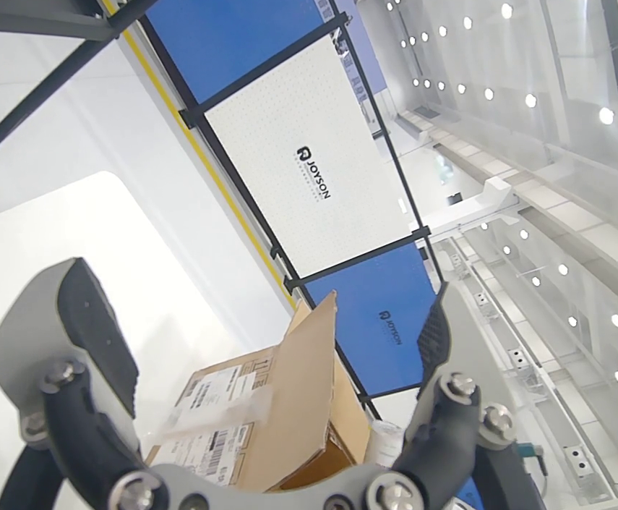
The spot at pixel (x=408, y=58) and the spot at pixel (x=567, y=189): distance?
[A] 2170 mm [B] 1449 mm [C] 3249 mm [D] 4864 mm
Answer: C
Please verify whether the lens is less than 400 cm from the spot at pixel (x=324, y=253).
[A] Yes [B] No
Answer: A
